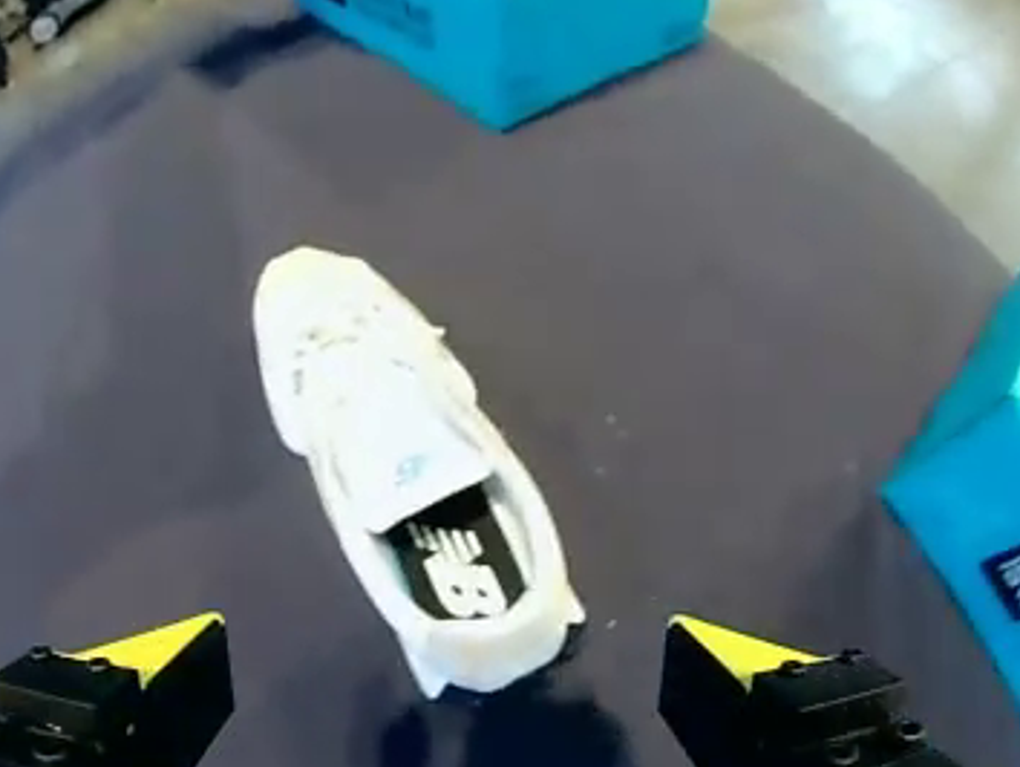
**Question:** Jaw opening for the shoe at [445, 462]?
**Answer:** 84 millimeters

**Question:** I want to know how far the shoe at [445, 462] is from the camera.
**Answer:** 265 millimeters

